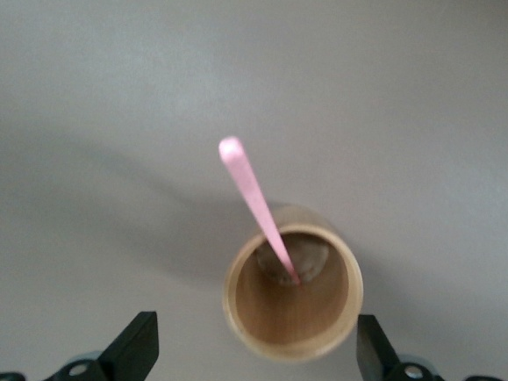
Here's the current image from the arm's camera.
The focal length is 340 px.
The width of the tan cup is 80 millimetres.
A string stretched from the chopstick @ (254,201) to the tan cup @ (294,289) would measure 186 millimetres.
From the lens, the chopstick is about 136 millimetres away.
